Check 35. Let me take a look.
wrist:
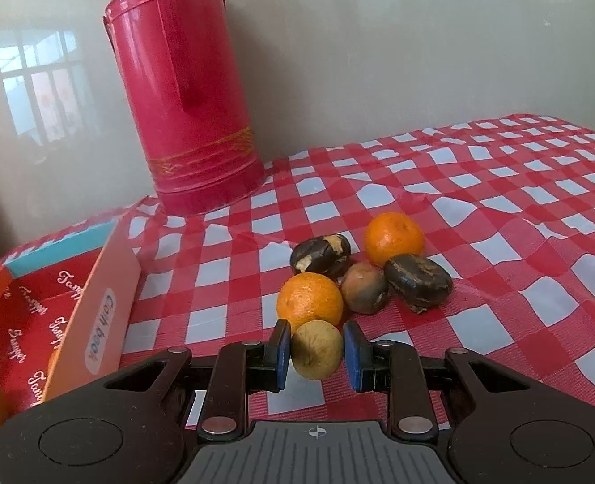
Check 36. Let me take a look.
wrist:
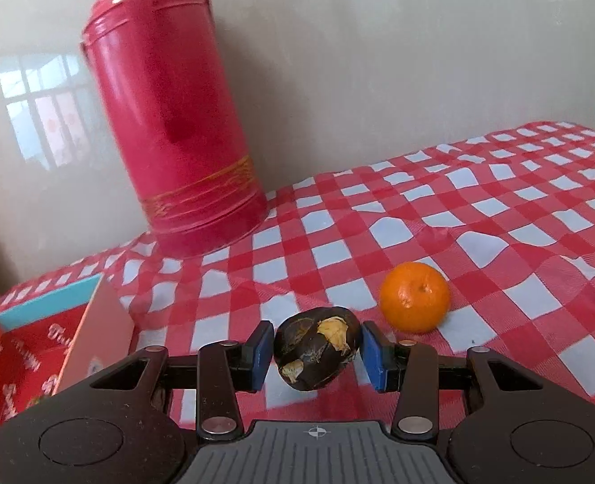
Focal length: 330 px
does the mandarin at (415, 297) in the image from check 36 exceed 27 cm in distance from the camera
No.
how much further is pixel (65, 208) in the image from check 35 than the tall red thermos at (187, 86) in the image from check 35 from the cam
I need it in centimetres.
19.9
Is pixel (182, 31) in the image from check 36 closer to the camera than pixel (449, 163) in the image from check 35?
Yes.
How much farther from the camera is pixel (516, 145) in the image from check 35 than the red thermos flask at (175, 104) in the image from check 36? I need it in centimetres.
11.0
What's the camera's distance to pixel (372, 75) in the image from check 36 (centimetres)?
42.2
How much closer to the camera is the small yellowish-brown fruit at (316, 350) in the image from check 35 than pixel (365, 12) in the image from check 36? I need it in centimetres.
24.8
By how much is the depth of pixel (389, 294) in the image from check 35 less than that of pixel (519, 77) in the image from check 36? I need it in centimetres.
22.0
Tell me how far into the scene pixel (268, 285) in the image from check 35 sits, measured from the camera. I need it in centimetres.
24.8
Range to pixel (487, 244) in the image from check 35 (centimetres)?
22.5
